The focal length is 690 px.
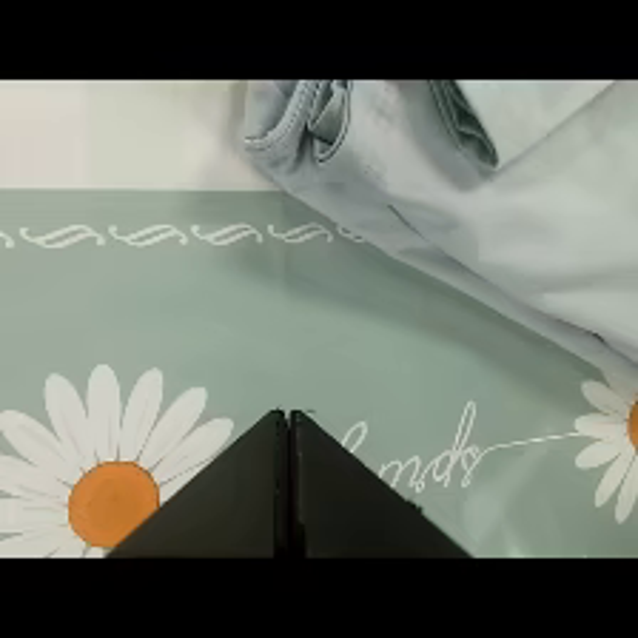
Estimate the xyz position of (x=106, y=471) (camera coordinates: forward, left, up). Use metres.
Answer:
(0.284, 0.079, -0.059)

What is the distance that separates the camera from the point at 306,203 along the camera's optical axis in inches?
12.29

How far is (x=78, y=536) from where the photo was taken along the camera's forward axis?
0.281 m

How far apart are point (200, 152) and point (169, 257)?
4.7 cm

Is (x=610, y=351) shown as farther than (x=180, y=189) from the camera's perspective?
Yes

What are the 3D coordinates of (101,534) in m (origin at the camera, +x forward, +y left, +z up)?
(0.285, 0.082, -0.085)

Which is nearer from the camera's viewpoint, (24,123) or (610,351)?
(24,123)

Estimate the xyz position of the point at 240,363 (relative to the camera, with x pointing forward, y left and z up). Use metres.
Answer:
(0.304, 0.025, -0.015)

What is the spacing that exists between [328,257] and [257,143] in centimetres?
6.1

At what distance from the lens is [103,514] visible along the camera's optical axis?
28.5 centimetres

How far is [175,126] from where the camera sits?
0.288 metres

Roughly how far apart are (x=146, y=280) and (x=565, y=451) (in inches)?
9.74

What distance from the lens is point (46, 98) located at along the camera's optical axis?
26.8cm

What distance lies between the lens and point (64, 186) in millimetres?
273

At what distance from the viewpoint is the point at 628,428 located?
1.299 ft

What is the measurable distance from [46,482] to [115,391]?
4.5 cm

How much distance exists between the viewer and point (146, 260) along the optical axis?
286mm

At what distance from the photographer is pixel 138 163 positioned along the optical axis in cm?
28.3

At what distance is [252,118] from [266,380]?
0.380 feet

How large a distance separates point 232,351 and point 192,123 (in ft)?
0.326
